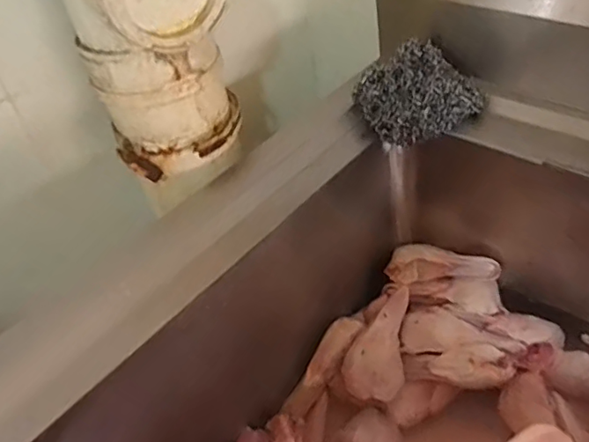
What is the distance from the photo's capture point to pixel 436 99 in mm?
544

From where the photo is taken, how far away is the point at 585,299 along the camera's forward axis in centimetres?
59.6

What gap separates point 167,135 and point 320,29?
0.377 metres

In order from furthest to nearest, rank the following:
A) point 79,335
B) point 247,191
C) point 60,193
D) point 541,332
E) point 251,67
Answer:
1. point 251,67
2. point 60,193
3. point 541,332
4. point 247,191
5. point 79,335

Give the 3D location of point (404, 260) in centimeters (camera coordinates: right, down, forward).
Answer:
(13.3, 4.6, 64.9)

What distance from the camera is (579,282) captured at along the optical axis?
605 mm

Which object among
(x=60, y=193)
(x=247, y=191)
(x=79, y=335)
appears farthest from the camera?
(x=60, y=193)

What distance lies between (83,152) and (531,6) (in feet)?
1.709

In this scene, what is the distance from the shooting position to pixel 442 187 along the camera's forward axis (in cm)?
72.3

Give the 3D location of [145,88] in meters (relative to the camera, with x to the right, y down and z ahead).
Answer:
(-0.125, -0.116, 0.494)

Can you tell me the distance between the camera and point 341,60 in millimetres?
820

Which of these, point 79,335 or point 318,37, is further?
point 318,37

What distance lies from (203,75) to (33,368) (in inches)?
10.47

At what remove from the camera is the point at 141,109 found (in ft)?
1.664

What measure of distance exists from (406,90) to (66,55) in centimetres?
33.7

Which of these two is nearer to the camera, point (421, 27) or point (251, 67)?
point (421, 27)

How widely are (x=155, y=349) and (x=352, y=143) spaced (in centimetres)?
26.9

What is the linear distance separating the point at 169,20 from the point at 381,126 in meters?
0.223

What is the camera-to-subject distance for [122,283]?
1.497 ft

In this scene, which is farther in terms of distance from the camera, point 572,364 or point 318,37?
point 318,37

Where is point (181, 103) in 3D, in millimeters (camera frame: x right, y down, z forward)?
(-99, -108, 512)

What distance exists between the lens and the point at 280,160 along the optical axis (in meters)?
0.541

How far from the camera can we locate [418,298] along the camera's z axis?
25.56 inches
